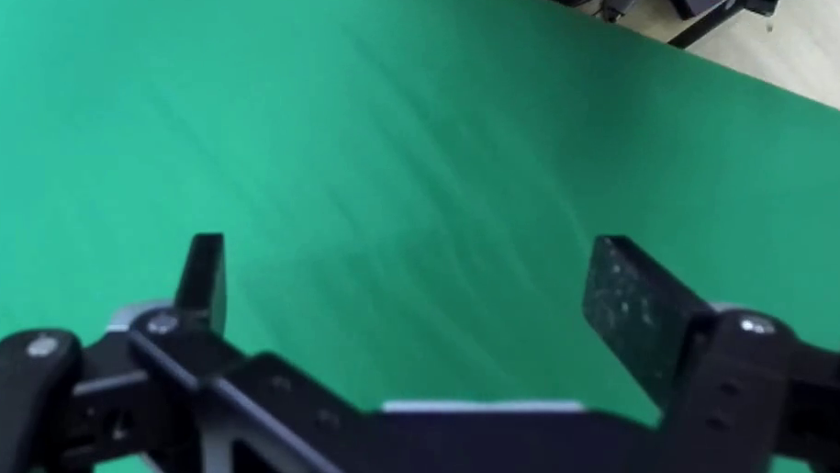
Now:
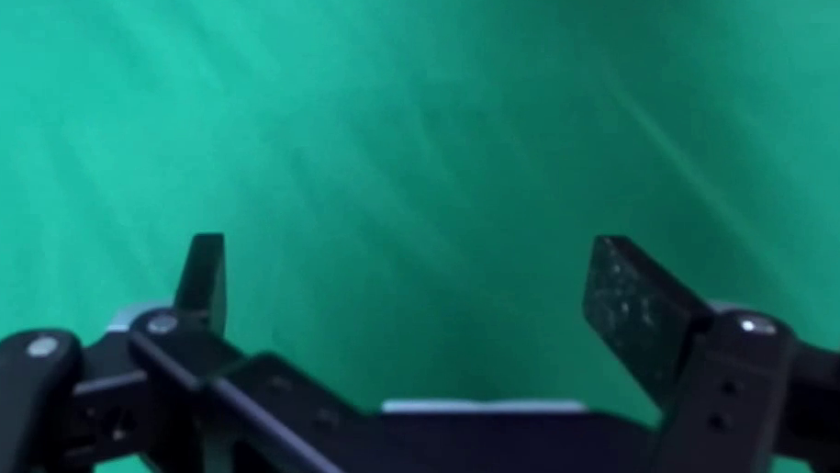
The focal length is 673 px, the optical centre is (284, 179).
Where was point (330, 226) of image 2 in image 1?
[399, 328]
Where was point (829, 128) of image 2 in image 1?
[743, 241]
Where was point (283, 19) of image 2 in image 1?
[363, 180]
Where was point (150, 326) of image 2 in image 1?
on the gripper
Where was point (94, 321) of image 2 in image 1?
hidden
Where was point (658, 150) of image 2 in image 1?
hidden
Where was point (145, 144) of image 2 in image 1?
[279, 277]
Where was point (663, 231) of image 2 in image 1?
hidden
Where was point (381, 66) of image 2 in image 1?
[430, 212]
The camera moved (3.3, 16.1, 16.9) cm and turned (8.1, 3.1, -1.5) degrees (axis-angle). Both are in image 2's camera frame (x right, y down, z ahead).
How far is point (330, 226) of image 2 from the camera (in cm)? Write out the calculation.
Match in image 1: (399, 328)
Lens distortion: small
With the camera's turn undone = (399, 328) rotated by (-8.1, -3.1, 1.5) degrees = (361, 433)
Disparity in y = 433 - 226 = 207 px
Pixels from centre = 433 - 179 = 254 px
Depth = (focal length * move down - pixels from centre * move ahead) / disparity = (673 * 16.1 - 254 * 16.9) / 207 = (10835.3 - 4292.6) / 207 = 6542.7 / 207 = 31.6 cm
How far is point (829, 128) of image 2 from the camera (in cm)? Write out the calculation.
Match in image 1: (743, 241)
Lens distortion: small
With the camera's turn undone = (743, 241) rotated by (-8.1, -3.1, 1.5) degrees = (699, 347)
Disparity in y = 347 - 128 = 219 px
Pixels from centre = 347 - 179 = 168 px
Depth = (focal length * move down - pixels from centre * move ahead) / disparity = (673 * 16.1 - 168 * 16.9) / 219 = (10835.3 - 2839.2) / 219 = 7996.1 / 219 = 36.5 cm
